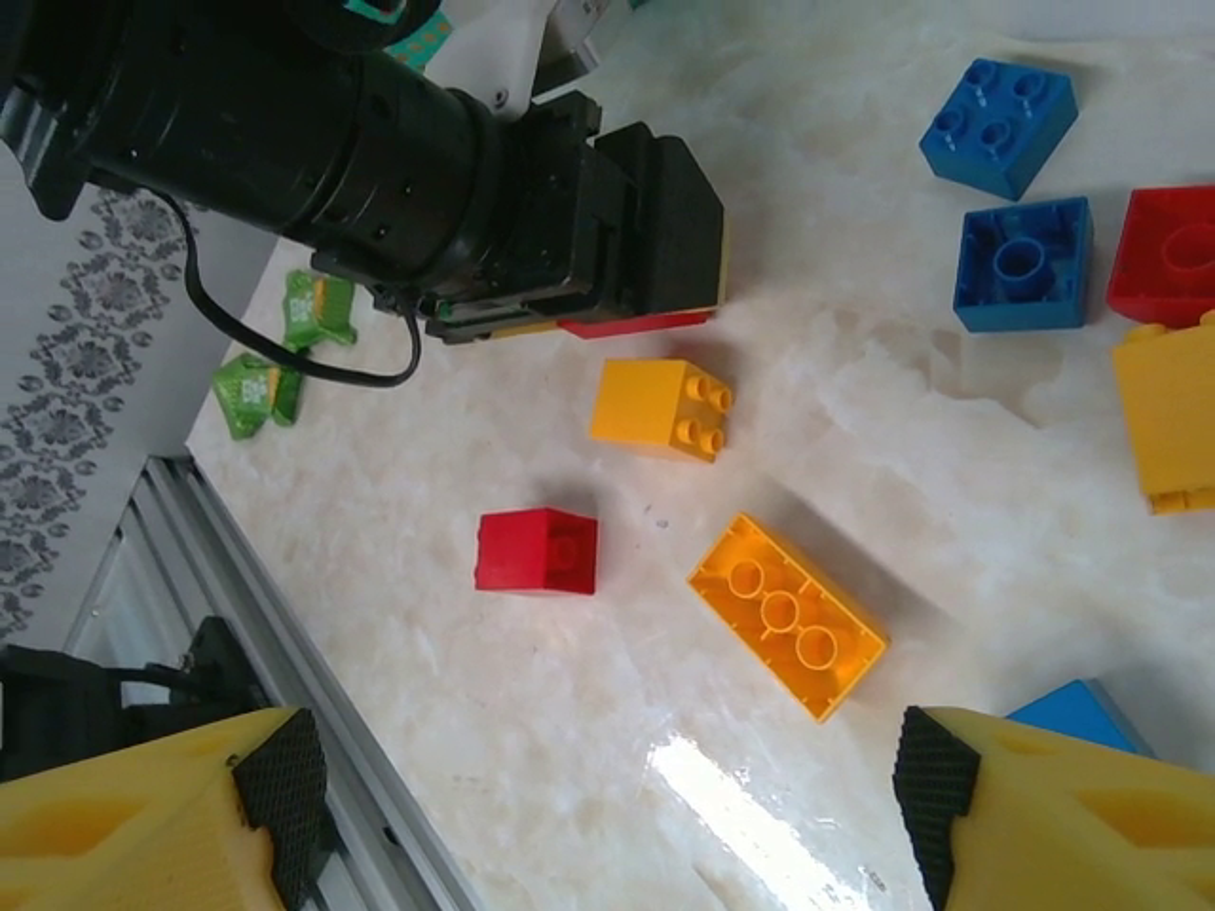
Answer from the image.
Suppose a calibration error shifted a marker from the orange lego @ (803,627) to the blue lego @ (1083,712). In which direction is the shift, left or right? right
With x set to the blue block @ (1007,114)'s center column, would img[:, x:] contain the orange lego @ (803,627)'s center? no
